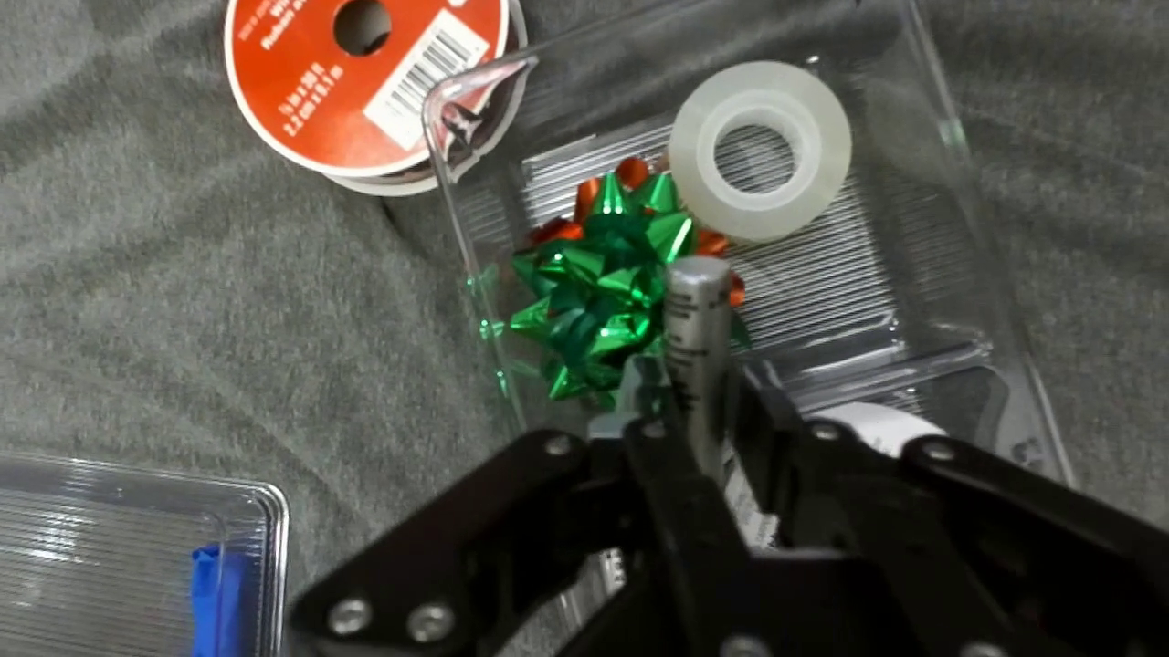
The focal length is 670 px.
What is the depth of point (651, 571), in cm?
9.1
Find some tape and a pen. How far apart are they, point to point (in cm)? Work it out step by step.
Tape: pixel (826, 169), depth: about 20.7 cm
Pen: pixel (699, 332), depth: about 15.1 cm
Gap in the image plane: about 7.0 cm
Depth gap = 20.7 - 15.1 = 5.6 cm
Distance = sqrt(gap in the image plane^2 + depth gap^2) = sqrt(7.0^2 + 5.6^2) = 9.0 cm
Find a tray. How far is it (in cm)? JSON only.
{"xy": [836, 275], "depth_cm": 22.0}
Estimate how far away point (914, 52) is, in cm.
21.4
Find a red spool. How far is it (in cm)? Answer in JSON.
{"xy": [352, 83], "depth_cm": 22.4}
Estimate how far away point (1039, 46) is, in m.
0.208
